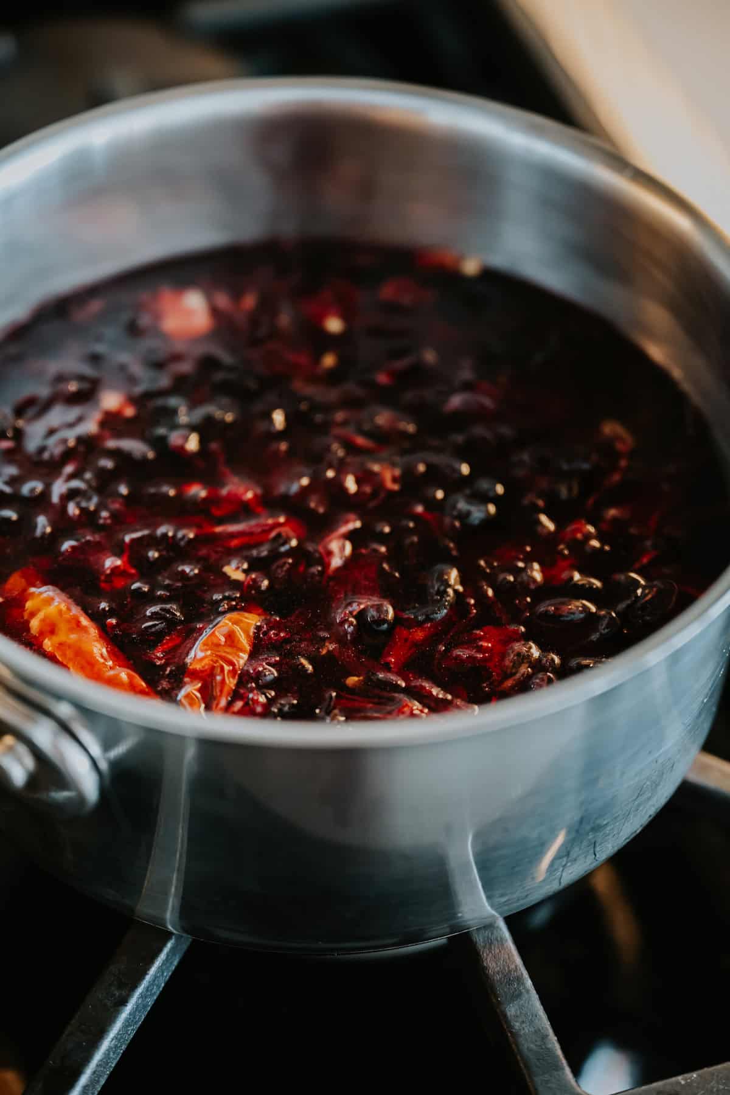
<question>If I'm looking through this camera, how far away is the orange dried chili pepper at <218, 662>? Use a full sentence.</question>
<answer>The orange dried chili pepper at <218, 662> sits 16.1 inches from the camera.</answer>
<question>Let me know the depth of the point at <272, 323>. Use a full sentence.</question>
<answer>In this image, the depth of the point at <272, 323> is roughly 20.7 inches.</answer>
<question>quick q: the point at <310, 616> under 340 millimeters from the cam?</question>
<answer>No</answer>
